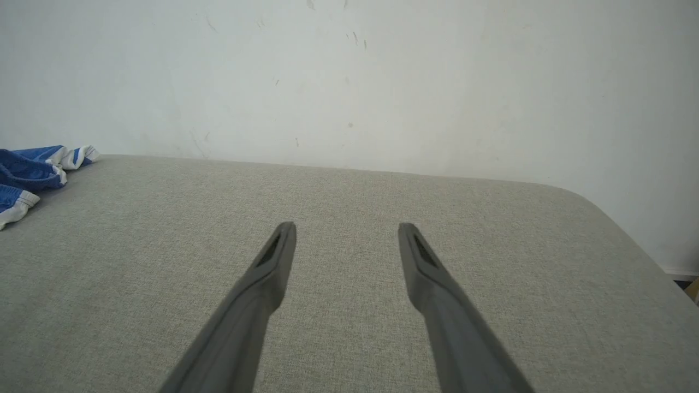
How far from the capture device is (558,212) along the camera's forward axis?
1.261ft

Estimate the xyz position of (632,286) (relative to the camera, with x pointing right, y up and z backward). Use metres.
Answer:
(0.306, -0.099, -0.275)

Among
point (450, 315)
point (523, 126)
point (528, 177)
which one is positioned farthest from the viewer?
point (528, 177)

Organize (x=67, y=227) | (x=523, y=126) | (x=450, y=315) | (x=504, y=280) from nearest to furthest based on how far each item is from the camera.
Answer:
(x=450, y=315), (x=504, y=280), (x=67, y=227), (x=523, y=126)

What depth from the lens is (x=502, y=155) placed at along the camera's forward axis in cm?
55.9

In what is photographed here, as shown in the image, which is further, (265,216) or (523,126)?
(523,126)

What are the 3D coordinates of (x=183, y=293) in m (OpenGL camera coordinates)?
(-0.154, -0.094, -0.251)

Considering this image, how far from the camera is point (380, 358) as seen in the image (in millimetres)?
211

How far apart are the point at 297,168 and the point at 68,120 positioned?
0.701 m

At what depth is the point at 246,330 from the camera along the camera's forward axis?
0.216 ft

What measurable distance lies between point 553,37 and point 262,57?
51.2 cm

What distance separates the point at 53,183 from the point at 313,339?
489 millimetres

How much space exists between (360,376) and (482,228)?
0.766ft

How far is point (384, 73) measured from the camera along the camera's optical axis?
50.6cm

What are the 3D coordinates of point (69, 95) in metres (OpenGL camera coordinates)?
(-0.699, 0.248, -0.646)

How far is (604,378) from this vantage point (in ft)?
0.653

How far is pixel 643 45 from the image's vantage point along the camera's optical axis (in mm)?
408

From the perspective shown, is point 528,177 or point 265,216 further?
point 528,177

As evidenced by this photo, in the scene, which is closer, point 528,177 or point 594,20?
point 594,20

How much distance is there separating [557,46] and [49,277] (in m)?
0.756

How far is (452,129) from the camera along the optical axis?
1.788 ft

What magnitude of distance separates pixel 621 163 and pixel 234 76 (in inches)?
31.80

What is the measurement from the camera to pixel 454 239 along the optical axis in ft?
1.049
